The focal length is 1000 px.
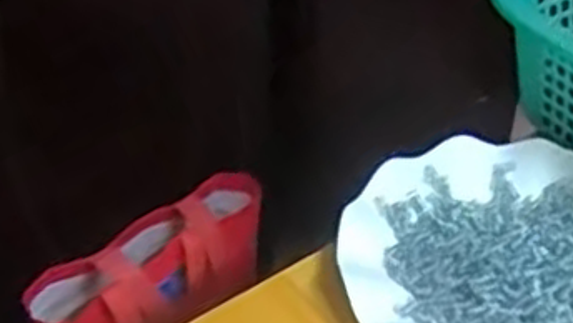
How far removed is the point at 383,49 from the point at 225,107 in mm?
191

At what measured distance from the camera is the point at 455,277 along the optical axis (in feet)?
1.706

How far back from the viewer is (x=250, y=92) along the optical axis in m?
0.999

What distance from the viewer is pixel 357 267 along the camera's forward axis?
0.523 meters

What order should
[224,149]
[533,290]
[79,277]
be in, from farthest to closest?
[224,149] → [79,277] → [533,290]

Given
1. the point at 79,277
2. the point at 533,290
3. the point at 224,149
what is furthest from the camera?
the point at 224,149

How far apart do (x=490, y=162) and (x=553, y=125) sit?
5.0 cm

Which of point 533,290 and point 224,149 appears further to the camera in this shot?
point 224,149

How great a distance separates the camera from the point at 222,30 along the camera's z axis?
932 mm

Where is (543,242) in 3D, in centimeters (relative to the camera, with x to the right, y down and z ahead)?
(13.7, 4.3, 53.5)

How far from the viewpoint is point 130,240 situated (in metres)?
0.962

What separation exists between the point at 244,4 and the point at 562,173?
421 mm

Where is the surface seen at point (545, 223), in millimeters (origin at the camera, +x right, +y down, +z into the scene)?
(142, 34, 551)

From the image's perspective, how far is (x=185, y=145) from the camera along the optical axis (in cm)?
98.2

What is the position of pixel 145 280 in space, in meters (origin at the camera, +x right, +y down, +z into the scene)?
(-0.129, 0.109, 0.919)

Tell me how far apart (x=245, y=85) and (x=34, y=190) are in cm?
22.8

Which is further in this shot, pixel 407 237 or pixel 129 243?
pixel 129 243

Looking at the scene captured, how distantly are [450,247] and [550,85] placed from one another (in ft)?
0.408

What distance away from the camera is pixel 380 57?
1068 millimetres

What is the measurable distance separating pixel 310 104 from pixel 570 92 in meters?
0.494

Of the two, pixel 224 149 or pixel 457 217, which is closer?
pixel 457 217

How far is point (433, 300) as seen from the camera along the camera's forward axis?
0.514 meters

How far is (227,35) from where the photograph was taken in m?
0.939
